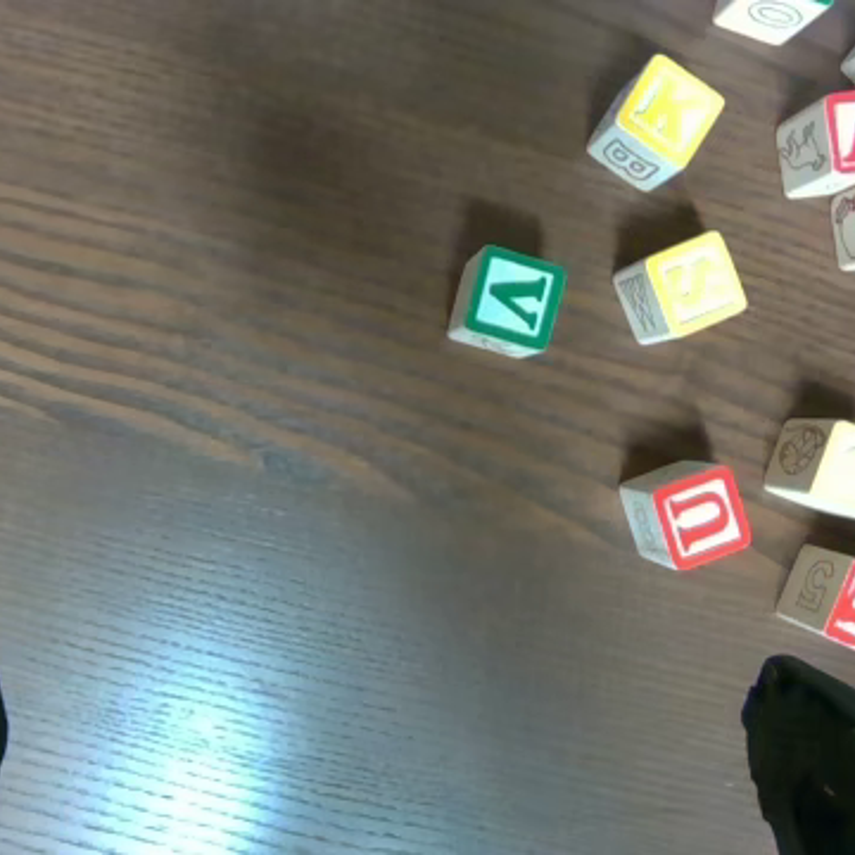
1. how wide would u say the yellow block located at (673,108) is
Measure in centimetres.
3 centimetres
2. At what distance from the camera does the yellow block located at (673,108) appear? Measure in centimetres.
26 centimetres
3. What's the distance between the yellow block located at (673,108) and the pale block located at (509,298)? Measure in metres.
0.09 metres
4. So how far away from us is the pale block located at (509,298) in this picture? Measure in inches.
10 inches
